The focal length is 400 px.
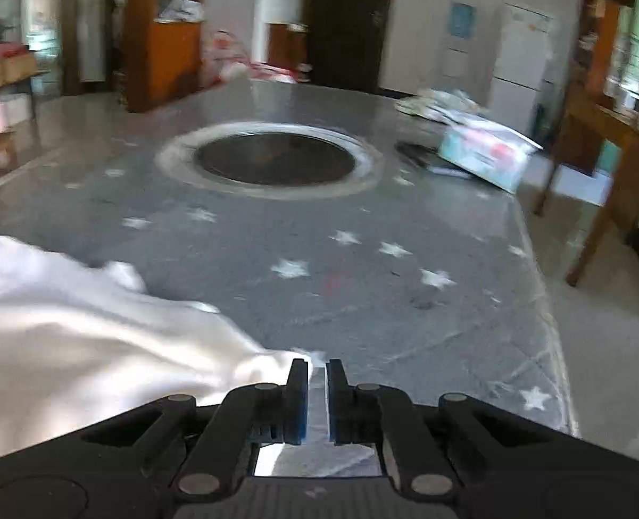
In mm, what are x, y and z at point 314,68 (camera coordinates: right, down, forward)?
(-57, -2217, 4201)

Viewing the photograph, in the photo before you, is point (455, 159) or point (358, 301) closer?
point (358, 301)

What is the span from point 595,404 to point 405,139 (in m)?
1.080

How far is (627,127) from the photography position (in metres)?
1.164

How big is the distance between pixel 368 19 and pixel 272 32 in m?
1.114

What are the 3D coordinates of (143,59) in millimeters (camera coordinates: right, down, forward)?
(-1493, -1726, 2823)

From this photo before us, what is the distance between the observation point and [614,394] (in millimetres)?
1041

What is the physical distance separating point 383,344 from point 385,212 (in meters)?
0.193

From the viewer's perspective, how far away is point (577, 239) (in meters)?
1.942

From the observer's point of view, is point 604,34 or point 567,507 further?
point 604,34

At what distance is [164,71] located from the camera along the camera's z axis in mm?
3051

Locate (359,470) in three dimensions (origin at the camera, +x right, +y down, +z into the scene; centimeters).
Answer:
(2.1, 10.8, 18.1)

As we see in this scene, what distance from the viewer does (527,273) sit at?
13.77 inches

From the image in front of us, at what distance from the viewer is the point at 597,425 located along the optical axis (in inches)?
37.02

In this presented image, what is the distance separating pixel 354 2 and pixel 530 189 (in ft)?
9.415

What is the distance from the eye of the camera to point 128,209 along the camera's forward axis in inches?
14.67

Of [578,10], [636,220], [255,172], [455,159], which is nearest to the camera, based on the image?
[255,172]

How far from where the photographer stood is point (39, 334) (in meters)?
0.196

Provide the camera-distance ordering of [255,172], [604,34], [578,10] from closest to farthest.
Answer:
[255,172], [604,34], [578,10]

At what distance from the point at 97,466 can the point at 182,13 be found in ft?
12.925

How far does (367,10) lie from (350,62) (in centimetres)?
66.0

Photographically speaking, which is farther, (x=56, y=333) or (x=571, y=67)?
(x=571, y=67)

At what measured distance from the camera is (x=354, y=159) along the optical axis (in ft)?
1.795
